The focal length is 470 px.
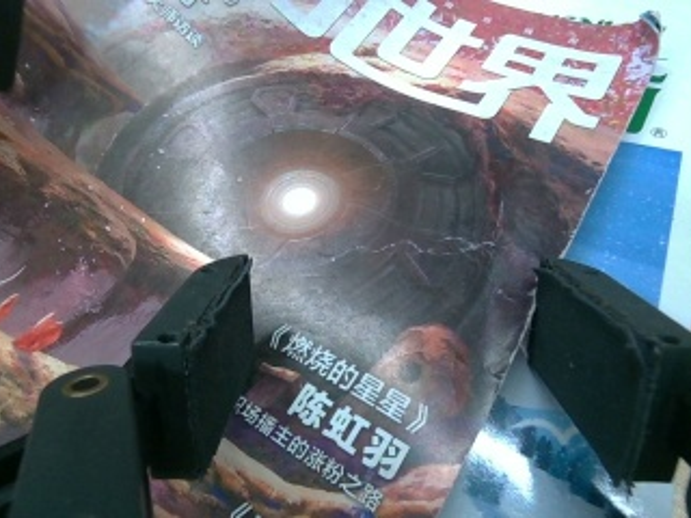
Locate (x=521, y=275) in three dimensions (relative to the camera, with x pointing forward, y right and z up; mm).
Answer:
(93, 35, -3)

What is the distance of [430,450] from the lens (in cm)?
8.0

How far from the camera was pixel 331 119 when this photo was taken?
0.130 m

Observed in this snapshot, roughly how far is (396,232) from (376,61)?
2.69 inches

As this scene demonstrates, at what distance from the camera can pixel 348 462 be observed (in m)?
0.080

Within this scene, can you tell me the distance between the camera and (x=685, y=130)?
0.130 m

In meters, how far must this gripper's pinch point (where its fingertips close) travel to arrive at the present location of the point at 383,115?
0.050

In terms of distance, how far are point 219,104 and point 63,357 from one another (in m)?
0.083

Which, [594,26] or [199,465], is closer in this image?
[199,465]

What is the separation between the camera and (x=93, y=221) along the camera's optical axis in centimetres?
11.8

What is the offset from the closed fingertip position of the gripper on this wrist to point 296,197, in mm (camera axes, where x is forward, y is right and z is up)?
(1, -22, 23)

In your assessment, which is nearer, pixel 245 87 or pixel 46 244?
pixel 46 244

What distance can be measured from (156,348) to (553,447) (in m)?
0.079

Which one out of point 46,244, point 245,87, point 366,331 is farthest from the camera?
point 245,87

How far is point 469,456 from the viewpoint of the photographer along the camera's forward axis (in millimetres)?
80

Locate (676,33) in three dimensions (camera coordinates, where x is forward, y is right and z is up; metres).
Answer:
(0.150, 0.108, 0.073)

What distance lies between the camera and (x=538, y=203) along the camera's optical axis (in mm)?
101

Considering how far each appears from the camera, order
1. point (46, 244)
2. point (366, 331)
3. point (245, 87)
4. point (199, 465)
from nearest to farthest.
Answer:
point (199, 465), point (366, 331), point (46, 244), point (245, 87)

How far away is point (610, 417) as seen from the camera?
0.225 feet

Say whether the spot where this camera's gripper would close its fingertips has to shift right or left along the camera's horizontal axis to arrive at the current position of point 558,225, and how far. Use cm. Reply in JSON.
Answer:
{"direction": "right", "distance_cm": 3.5}

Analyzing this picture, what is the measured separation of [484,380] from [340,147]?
2.73 inches

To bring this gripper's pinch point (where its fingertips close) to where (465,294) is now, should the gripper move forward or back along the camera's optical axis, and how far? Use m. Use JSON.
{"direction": "back", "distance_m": 0.019}

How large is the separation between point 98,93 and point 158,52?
0.084 feet

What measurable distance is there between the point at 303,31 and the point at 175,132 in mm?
59

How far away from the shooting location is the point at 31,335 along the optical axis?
100 millimetres

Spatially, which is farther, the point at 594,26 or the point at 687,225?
the point at 594,26

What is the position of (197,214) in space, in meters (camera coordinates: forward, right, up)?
(0.116, -0.036, 0.011)
